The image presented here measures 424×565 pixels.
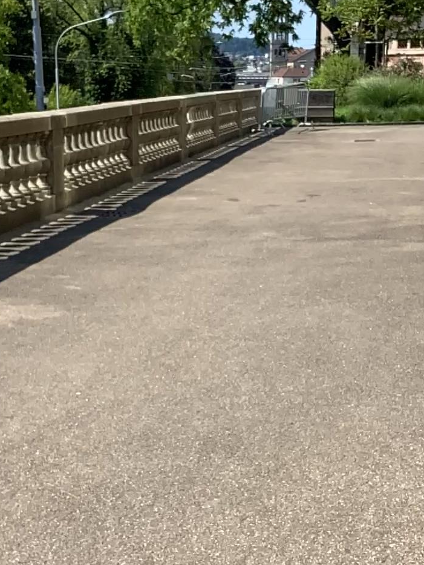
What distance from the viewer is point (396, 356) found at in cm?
491

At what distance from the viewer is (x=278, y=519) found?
10.7 ft

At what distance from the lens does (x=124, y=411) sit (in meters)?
4.26

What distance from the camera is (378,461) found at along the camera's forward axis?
145 inches

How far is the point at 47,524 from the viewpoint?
321 cm

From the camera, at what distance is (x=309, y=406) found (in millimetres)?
4283

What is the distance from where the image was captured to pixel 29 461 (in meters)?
3.73

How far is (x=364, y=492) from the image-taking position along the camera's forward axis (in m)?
3.43

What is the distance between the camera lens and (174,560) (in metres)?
2.99
